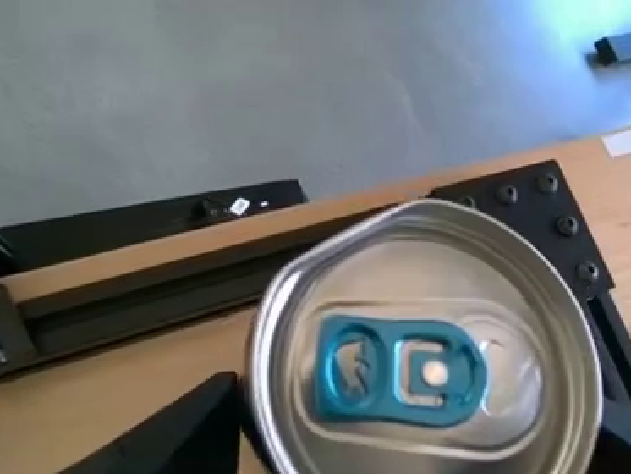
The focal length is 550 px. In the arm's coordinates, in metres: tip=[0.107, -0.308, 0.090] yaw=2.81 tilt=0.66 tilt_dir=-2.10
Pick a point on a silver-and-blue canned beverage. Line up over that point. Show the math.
Silver-and-blue canned beverage: at (423, 380)
Going straight down, the gripper lands at: (395, 398)
Error right in the picture ≈ -0.003 m
Error up in the picture ≈ -0.001 m
Picture right, in the arm's axes = (cos(yaw), sin(yaw)) = (cos(2.81), sin(2.81)) = (-0.946, 0.326)
Picture up, in the arm's axes = (-sin(yaw), cos(yaw)) = (-0.326, -0.946)
Move = error right × picture right + error up × picture up = -0.003 × (-0.946, 0.326) + (-0.001) × (-0.326, -0.946) = (0.003, 0.000) m
Goal = tip + move = (0.107, -0.308) + (0.003, 0.000) = (0.110, -0.308) m
Length of the move = √(0.003² + 0.000²) = 0.003 m
Lined up already (within 0.02 m)? 0.003 < 0.02, so yes
